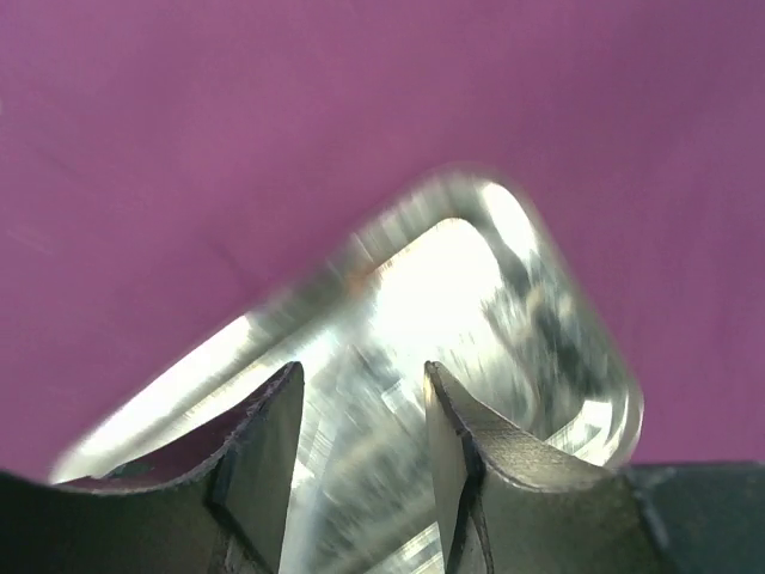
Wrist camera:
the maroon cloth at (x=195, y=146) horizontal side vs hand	Left.
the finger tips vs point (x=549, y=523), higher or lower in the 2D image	Higher.
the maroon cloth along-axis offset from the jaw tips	8.0 cm.
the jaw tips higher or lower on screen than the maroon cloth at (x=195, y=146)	Lower.
